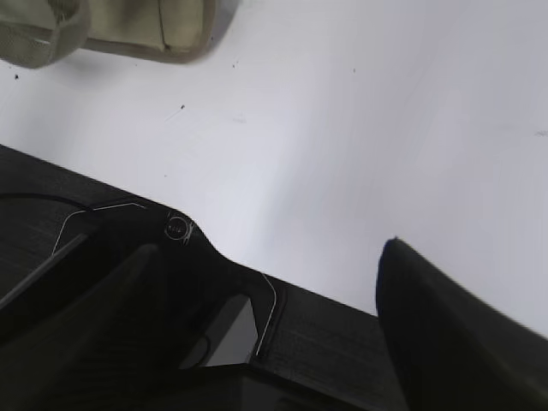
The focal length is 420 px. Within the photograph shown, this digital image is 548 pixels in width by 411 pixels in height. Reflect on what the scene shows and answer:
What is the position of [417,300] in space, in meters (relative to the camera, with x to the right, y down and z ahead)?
(0.031, 0.024, 0.093)

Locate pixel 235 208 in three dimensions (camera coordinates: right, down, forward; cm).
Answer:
(-3.5, 1.6, 35.5)

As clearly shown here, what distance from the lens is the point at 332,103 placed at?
1.156 feet

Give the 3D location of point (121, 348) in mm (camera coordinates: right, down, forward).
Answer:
(-33, 34, 90)

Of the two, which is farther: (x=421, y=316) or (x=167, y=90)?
(x=167, y=90)

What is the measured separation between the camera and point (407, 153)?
345 millimetres

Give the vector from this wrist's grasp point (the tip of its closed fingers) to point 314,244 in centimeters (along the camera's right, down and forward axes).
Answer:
(3.3, 2.0, 22.7)

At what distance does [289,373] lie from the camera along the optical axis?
1.033 metres

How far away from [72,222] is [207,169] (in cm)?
87.4

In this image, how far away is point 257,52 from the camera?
35.9cm

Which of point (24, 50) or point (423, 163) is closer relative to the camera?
point (24, 50)

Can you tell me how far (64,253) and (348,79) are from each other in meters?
0.654

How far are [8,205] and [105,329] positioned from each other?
4.033 feet

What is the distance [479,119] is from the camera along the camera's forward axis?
34.2 centimetres

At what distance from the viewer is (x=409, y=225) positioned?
34.2 centimetres

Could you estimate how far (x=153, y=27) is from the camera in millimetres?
341

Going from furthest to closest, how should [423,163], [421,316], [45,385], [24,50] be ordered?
[423,163]
[24,50]
[421,316]
[45,385]

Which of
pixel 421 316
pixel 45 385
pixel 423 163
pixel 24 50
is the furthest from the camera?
pixel 423 163

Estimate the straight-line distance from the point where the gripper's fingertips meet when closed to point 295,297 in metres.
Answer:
0.945

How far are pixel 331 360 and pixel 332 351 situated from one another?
0.021 metres

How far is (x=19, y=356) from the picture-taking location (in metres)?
0.070

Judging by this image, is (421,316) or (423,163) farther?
(423,163)

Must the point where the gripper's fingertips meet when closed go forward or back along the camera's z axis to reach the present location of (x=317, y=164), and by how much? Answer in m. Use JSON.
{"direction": "forward", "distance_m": 0.230}

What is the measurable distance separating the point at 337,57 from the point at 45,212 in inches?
39.42

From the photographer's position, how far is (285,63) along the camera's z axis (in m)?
0.357

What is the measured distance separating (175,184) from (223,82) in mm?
97

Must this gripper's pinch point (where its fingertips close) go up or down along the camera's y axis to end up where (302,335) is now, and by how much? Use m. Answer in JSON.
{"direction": "down", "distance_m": 0.330}
